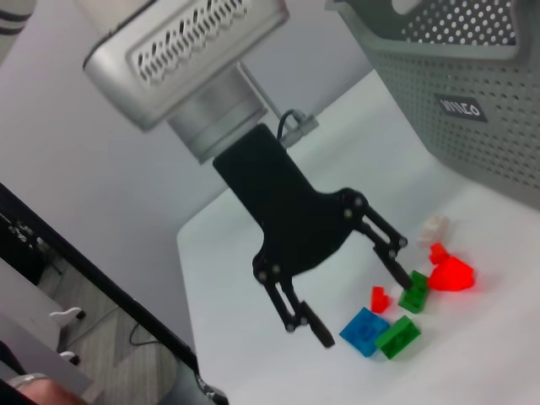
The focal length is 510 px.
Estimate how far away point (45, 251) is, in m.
4.688
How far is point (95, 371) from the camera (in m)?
2.367
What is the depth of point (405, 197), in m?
0.524
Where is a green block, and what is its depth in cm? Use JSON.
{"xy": [403, 331], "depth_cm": 38.4}
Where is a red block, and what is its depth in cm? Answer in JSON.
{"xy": [380, 299], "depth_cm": 42.2}
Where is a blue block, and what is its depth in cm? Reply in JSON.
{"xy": [366, 326], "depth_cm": 40.9}
